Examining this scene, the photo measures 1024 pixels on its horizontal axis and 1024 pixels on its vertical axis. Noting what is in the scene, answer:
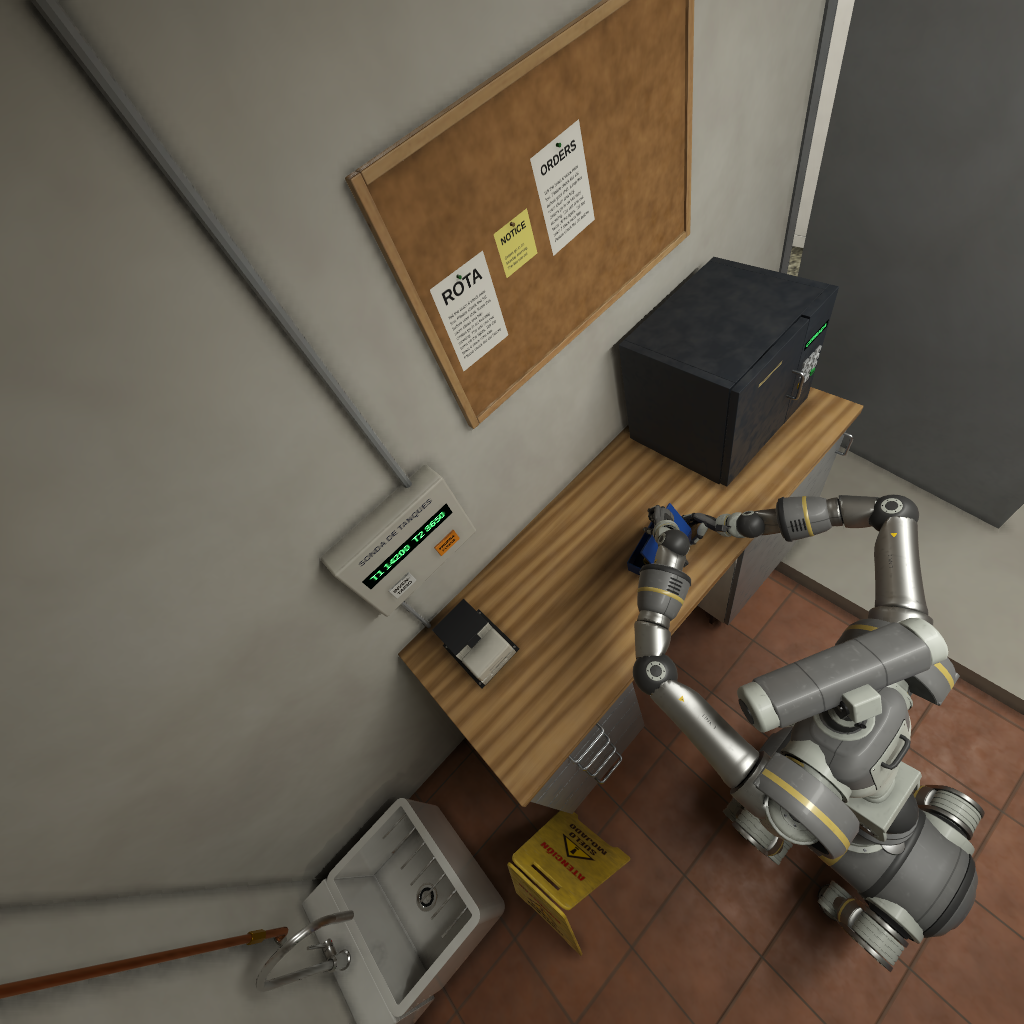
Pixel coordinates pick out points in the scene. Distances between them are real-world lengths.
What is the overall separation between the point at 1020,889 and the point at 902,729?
4.464 ft

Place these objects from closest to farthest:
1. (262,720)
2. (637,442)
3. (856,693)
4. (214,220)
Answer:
1. (214,220)
2. (856,693)
3. (262,720)
4. (637,442)

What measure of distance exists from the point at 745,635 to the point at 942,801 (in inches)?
35.11

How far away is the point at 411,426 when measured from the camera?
1.16m

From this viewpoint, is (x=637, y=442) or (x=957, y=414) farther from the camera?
(x=957, y=414)

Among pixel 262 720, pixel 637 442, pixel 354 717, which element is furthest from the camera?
pixel 637 442

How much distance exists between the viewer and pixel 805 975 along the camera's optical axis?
159.8 centimetres

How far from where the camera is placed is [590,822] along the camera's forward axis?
1980mm

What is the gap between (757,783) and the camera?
926 mm

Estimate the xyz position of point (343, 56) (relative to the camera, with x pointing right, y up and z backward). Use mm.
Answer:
(-247, 668, -729)

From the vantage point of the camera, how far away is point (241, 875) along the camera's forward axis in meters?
1.63

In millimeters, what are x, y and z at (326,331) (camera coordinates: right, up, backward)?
(-342, 332, -916)

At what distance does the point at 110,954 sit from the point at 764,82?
9.164ft

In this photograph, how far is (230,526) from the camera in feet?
3.22

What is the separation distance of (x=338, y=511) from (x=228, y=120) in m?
0.71

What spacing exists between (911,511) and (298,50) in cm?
142.2

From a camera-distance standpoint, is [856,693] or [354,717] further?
[354,717]

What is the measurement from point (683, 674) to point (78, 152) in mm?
2334

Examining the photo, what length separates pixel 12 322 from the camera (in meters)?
0.64

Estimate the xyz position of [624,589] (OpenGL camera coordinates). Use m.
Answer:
(0.338, -0.233, -1.494)

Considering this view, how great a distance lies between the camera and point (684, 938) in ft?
5.65

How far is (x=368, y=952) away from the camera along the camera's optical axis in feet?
5.51

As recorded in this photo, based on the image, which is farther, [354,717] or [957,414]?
[957,414]
